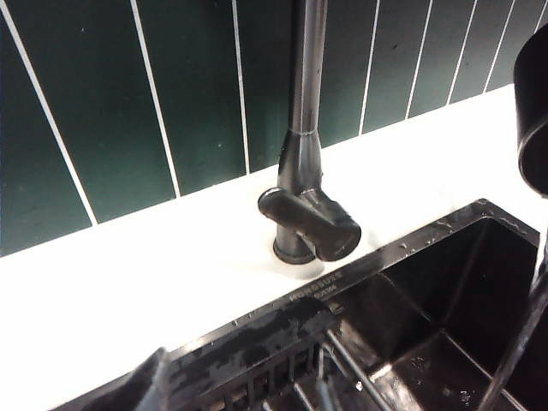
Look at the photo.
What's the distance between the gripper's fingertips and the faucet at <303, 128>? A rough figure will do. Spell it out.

Twenty-four centimetres

